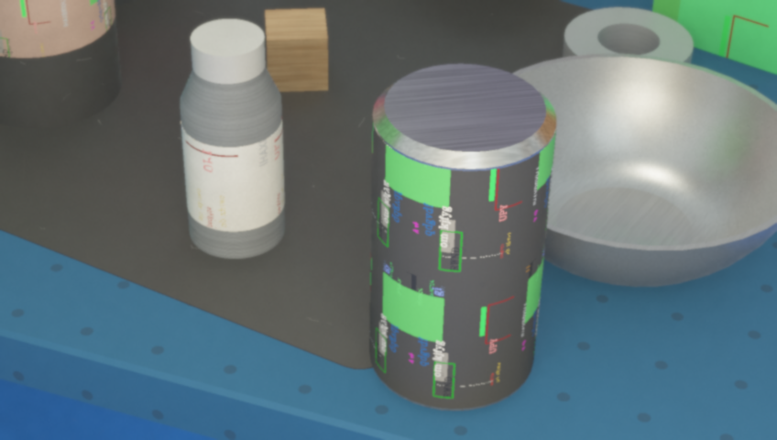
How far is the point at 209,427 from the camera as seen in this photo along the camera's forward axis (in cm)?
63.1

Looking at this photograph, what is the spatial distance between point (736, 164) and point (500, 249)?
0.193 meters

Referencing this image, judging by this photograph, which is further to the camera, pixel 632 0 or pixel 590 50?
pixel 632 0

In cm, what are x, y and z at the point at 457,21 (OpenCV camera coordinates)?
(3.8, -10.8, 85.1)

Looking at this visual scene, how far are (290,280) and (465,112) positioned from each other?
150 mm

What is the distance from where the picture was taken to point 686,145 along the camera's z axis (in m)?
0.726

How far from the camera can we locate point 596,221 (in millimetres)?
702

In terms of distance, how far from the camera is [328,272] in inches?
26.62

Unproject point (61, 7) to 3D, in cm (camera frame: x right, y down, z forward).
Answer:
(-15.2, -9.9, 72.8)

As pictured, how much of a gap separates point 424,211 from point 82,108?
0.273m

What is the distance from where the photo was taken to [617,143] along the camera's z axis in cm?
73.4

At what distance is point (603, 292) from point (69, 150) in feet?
0.866

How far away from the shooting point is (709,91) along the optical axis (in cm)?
72.0

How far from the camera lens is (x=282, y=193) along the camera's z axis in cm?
68.3

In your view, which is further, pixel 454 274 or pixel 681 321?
pixel 681 321

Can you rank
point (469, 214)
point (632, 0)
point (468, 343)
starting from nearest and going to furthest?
point (469, 214)
point (468, 343)
point (632, 0)

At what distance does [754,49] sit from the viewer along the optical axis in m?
0.812
